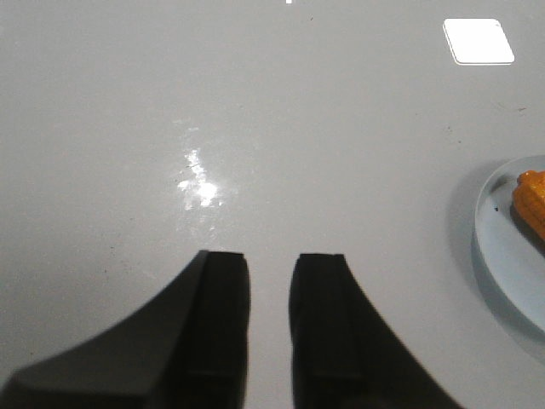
What's the distance between the plate at column 502, row 247 and the surface at column 244, row 227?
(A) 6.0 centimeters
(B) 3.1 centimeters
(C) 23.1 centimeters
(D) 11.8 centimeters
(C)
The plate at column 502, row 247 — depth?
(A) 37.6 centimeters
(B) 69.0 centimeters
(A)
What's the camera's distance to the surface at column 87, row 142?
(A) 20.7 centimeters
(B) 40.9 centimeters
(B)
What's the z-distance of the surface at column 506, row 306 from the camera?
(A) 64.6 centimeters
(B) 118.7 centimeters
(C) 35.1 centimeters
(C)
